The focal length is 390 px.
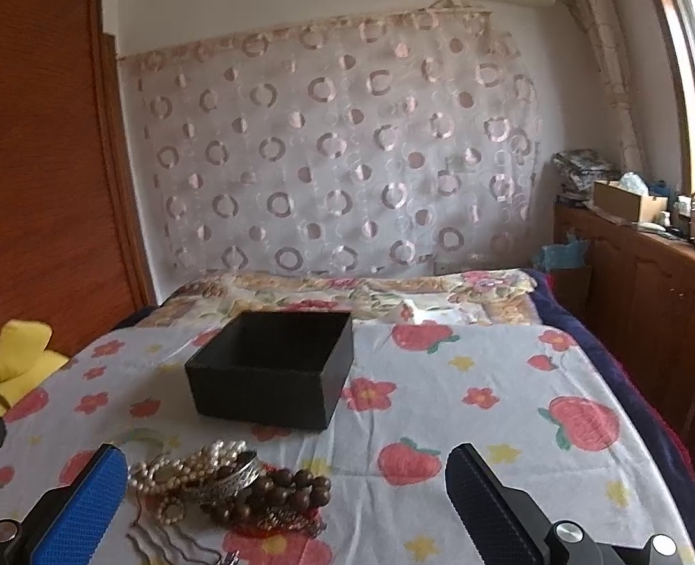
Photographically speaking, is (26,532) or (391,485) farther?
(391,485)

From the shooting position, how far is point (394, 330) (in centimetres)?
47.8

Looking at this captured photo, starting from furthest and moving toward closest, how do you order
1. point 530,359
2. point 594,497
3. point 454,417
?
point 530,359 → point 454,417 → point 594,497

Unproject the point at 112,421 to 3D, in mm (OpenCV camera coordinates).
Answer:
(-229, 132, 317)

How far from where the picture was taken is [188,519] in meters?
0.211

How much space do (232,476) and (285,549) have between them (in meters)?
0.057

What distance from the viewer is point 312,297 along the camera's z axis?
1380 mm

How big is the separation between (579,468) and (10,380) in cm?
88.7

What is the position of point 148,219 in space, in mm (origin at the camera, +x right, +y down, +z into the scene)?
(-1200, -423, 2179)

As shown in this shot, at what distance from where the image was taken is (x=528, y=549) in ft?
0.190

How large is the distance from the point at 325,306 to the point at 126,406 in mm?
975

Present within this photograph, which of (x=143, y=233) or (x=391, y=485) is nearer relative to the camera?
(x=391, y=485)

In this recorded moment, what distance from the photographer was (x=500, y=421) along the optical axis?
30.0cm

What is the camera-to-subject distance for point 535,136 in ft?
6.251

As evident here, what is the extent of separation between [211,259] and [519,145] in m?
1.889

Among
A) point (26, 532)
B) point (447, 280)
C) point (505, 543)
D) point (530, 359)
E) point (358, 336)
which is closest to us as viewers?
point (26, 532)

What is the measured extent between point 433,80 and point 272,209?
1.153 meters

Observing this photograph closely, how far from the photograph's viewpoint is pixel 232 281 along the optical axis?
4.811 feet

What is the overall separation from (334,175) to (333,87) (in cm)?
49.6

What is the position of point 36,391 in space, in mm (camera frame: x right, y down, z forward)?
(-393, 127, 370)

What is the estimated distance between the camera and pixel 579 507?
201mm

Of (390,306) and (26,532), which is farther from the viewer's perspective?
(390,306)

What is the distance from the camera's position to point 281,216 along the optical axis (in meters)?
2.159
